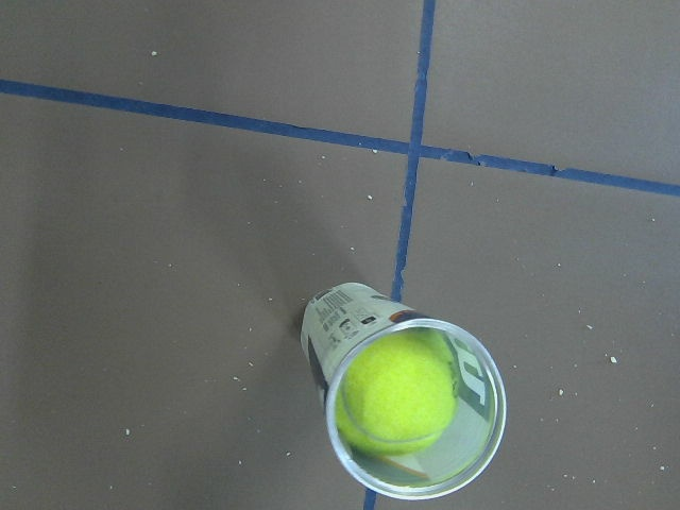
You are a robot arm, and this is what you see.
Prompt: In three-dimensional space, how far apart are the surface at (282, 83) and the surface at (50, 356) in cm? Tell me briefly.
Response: Measured in 3D, the distance from the surface at (282, 83) to the surface at (50, 356) is 27.9cm.

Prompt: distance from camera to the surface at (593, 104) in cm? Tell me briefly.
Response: The camera is separated from the surface at (593, 104) by 43.0cm.

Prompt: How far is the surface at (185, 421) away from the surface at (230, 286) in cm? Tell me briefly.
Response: The 3D distance between the surface at (185, 421) and the surface at (230, 286) comes to 11.4cm.

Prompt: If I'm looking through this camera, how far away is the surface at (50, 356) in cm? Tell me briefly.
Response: Along the camera's viewing axis, the surface at (50, 356) is 37.9cm out.

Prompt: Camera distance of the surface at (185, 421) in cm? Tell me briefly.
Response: The surface at (185, 421) is at a depth of 39.5cm.

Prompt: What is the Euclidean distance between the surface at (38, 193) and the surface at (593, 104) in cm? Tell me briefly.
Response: The segment joining the surface at (38, 193) and the surface at (593, 104) has a length of 46.2cm.

